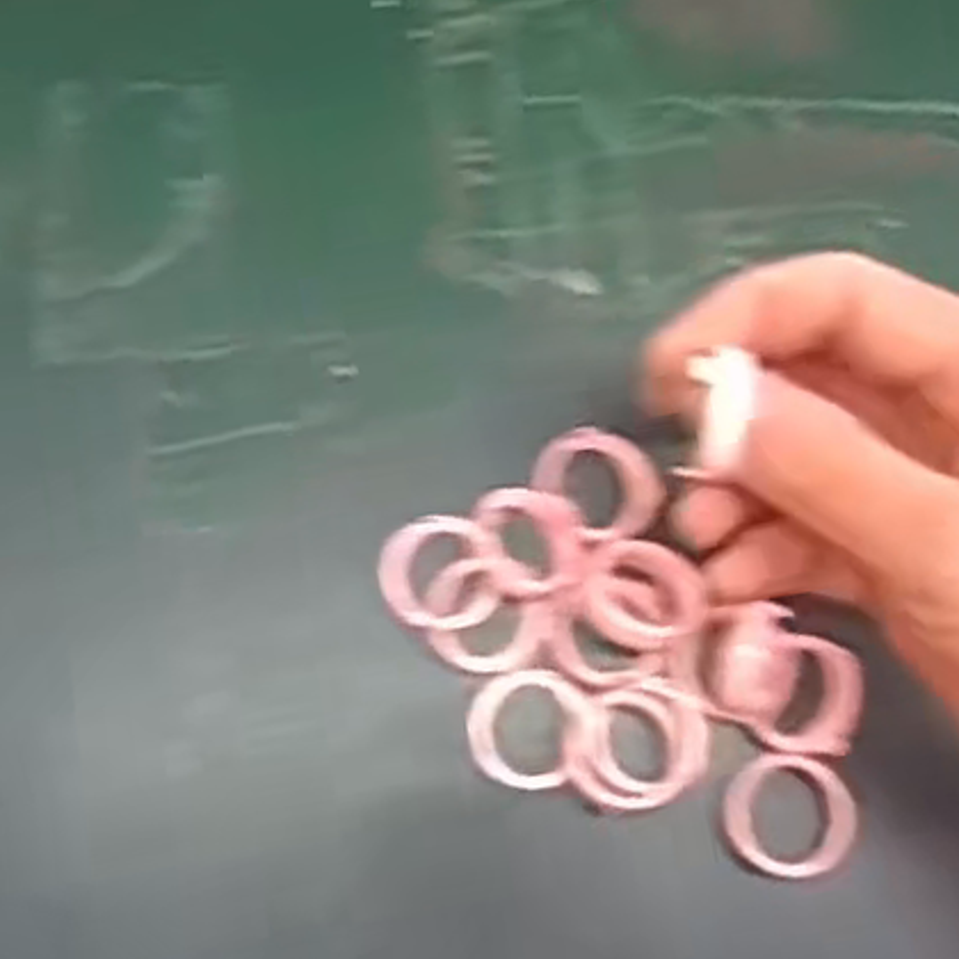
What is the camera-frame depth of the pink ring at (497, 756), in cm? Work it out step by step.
Edges: (527, 668), (527, 793)
True span across the view: about 3.0 cm
Span in the image = 793 - 668 = 125 px
Focal length: about 1500 px
Distance = focal length * true span / span in the image = 1500 * 3.0 / 125 = 36.0 cm
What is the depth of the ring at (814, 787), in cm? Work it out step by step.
Edges: (721, 816), (857, 816)
True span across the view: about 3.2 cm
Span in the image = 857 - 721 = 136 px
Distance = focal length * true span / span in the image = 1500 * 3.2 / 136 = 35.3 cm
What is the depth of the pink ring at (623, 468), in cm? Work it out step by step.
Edges: (548, 443), (659, 521)
True span across the view: about 3.3 cm
Span in the image = sqrt((659 - 548)^2 + (521 - 443)^2) = 136 px
Distance = focal length * true span / span in the image = 1500 * 3.3 / 136 = 36.4 cm
